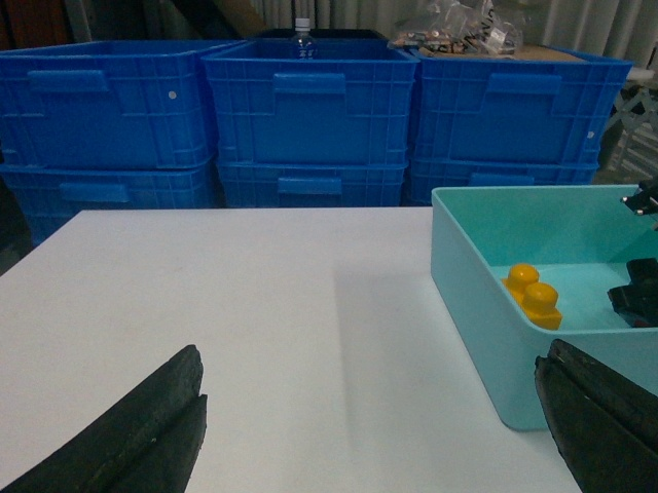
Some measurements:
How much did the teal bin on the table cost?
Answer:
The photo can't tell me that.
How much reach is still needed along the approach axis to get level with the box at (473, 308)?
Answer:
Around 7.7 inches
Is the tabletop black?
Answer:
No, it's white.
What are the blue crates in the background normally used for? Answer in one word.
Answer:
Storage
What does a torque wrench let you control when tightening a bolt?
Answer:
How much torque is applied
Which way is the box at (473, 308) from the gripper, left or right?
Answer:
Right
